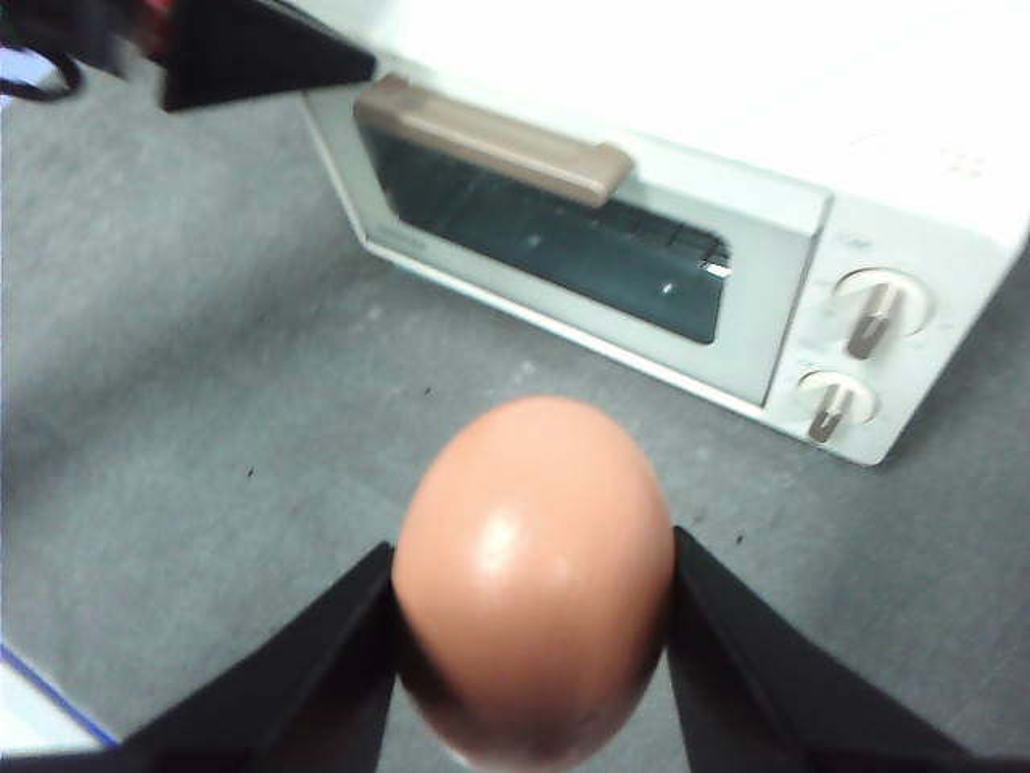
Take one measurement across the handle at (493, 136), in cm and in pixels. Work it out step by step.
True size ~ 2.4 cm
Edges: (483, 165), (500, 117)
Size in the image = sqrt((500 - 483)**2 + (165 - 117)**2) = 51 px
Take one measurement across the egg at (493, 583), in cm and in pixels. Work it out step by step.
True size ~ 3.9 cm
Edges: (393, 583), (670, 583)
Size in the image = 670 - 393 = 277 px
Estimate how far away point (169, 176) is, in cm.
62.0
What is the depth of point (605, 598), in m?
0.092
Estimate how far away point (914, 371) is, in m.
0.317
